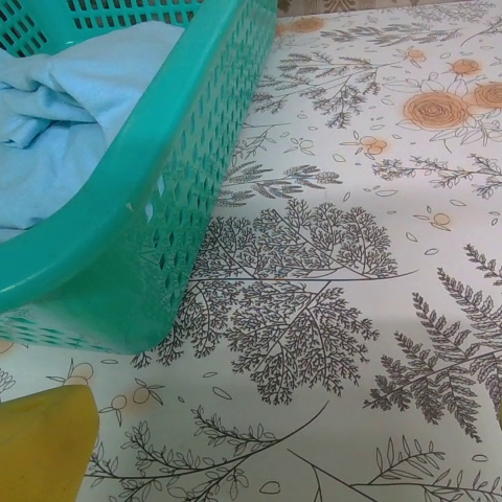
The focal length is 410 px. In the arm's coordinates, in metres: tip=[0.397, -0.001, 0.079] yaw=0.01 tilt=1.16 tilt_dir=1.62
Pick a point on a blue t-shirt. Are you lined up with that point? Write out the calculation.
Blue t-shirt: at (36, 126)
Where the gripper would land if lowered straight down: (315, 466)
Error right in the picture ≈ -0.130 m
Error up in the picture ≈ 0.145 m
Picture right, in the arm's axes = (cos(yaw), sin(yaw)) = (cos(0.01), sin(0.01)) = (1.000, 0.010)
Picture up, in the arm's axes = (-sin(yaw), cos(yaw)) = (-0.010, 1.000)
Move = error right × picture right + error up × picture up = -0.130 × (1.000, 0.010) + 0.145 × (-0.010, 1.000) = (-0.131, 0.144) m
Goal = tip + move = (0.397, -0.001) + (-0.131, 0.144) = (0.266, 0.143) m
Length of the move = √((-0.131)² + 0.144²) = 0.195 m
Lined up (within 0.02 m)? 0.195 ≥ 0.02, so no
